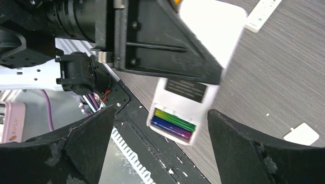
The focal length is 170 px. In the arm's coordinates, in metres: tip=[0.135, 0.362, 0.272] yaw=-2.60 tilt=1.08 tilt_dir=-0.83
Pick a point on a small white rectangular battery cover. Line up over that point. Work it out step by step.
Small white rectangular battery cover: pixel (300, 135)
Going straight down, the gripper lands at: (165, 112)
Gap right in the picture ≈ 0.192 m
Gap up in the picture ≈ -0.036 m
Picture right, in the arm's axes = (cos(yaw), sin(yaw)) = (cos(-2.60), sin(-2.60)) = (-0.857, -0.516)
Picture up, in the arm's axes = (-sin(yaw), cos(yaw)) = (0.516, -0.857)
Move = gap right × picture right + gap up × picture up = 0.192 × (-0.857, -0.516) + (-0.036) × (0.516, -0.857) = (-0.183, -0.068) m
New position = tip + move = (0.135, 0.362) + (-0.183, -0.068) = (-0.048, 0.294) m
Length of the move = √((-0.183)² + (-0.068)²) = 0.195 m
Lined up before moving (within 0.02 m)? 0.195 ≥ 0.02, so no
